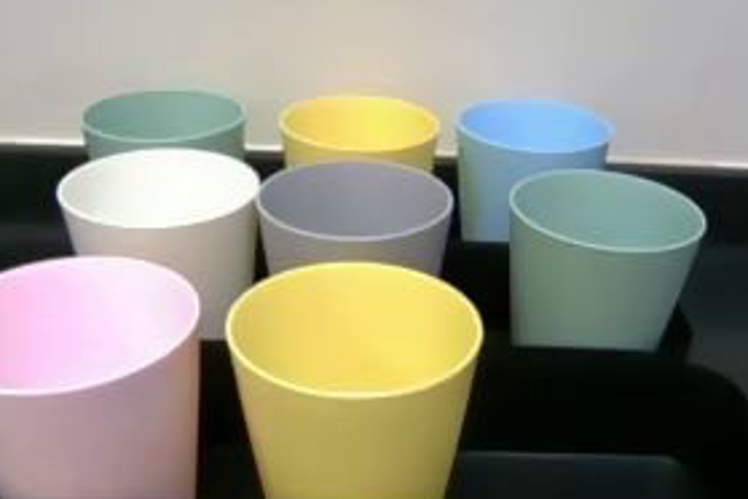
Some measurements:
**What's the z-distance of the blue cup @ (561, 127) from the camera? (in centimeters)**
Close to 43.5 centimeters.

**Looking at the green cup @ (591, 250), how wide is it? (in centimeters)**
That'd be about 6.8 centimeters.

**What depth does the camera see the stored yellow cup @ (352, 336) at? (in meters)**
Around 0.291 meters.

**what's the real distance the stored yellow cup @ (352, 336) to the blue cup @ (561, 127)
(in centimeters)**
Around 20.4 centimeters, point to point.

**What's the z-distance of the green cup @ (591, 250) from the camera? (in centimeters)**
The camera is 31.0 centimeters from the green cup @ (591, 250).

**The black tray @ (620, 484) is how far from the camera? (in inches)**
The camera is 13.2 inches from the black tray @ (620, 484).

